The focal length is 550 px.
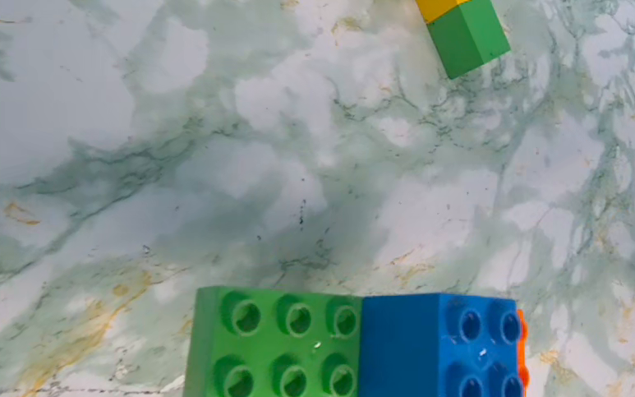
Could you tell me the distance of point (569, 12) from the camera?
1.444 feet

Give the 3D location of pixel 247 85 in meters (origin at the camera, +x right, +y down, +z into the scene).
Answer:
(-0.033, -0.055, 0.282)

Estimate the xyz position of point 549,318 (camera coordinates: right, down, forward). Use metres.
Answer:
(0.161, 0.076, 0.368)

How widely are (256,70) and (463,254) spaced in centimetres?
16.3

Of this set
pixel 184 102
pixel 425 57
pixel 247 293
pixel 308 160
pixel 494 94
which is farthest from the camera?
pixel 494 94

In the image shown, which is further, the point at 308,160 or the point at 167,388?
the point at 308,160

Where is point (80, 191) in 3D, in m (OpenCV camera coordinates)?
(-0.093, -0.005, 0.239)

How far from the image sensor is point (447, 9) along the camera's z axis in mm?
332

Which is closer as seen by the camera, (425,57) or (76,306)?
(76,306)

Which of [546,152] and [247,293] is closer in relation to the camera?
[247,293]

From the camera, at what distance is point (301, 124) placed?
11.58 inches

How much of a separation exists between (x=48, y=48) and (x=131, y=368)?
4.99 inches

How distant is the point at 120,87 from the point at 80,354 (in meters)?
0.103

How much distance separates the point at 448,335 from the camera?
0.497 ft

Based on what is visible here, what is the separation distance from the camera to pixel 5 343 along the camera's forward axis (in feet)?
0.725

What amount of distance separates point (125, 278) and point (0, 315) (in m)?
0.042

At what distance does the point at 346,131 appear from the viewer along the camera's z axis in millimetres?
308

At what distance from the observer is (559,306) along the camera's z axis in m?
0.375

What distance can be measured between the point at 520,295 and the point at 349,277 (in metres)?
0.135

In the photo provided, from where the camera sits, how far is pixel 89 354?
0.233 m

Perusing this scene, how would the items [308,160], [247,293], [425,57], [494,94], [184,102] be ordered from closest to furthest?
[247,293] < [184,102] < [308,160] < [425,57] < [494,94]

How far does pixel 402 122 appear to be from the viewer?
328mm

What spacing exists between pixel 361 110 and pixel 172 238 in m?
0.125
